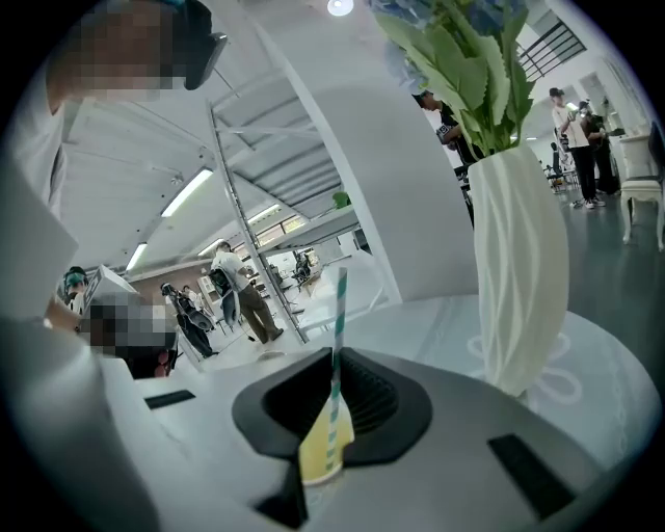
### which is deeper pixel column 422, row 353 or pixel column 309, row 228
I think pixel column 309, row 228.

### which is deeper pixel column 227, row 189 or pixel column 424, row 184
I think pixel column 227, row 189.

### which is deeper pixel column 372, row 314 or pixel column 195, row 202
I think pixel column 195, row 202.

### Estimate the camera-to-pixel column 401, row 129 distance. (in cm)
Close to 28.3 centimetres.

